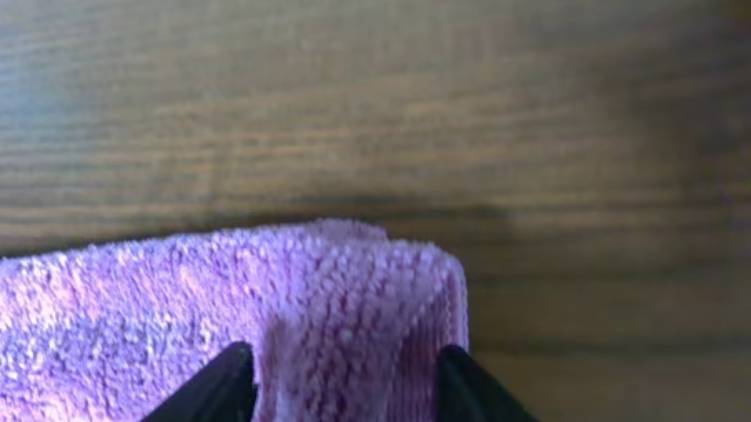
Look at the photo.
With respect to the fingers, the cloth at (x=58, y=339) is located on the left.
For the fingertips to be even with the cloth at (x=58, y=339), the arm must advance 24 millimeters.
